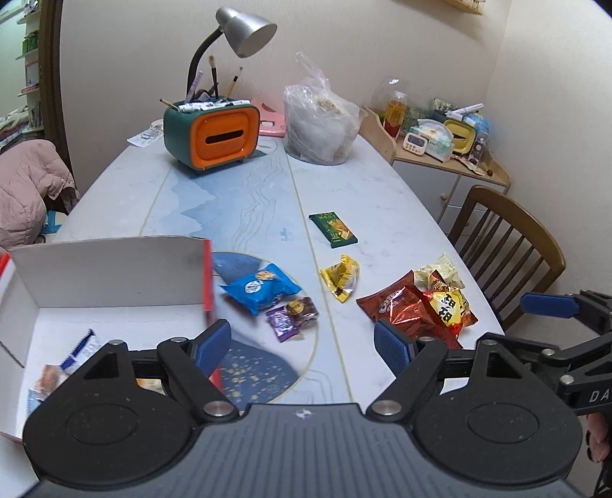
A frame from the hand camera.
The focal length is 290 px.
Input: the depth at the spot at (243, 217) (cm)?
Output: 49.7 cm.
Input: Is distance camera to the spot at (431, 310) smaller than 70 cm? Yes or no?
Output: Yes.
Input: The spot at (326, 353) is how far from the camera (cm)?
Output: 32.7 cm.
Input: So how far away from us is the spot at (347, 71) in this picture (cm)?
Output: 89.7 cm.
Input: Depth reading at the spot at (529, 256) (cm)?
Output: 76.9 cm.
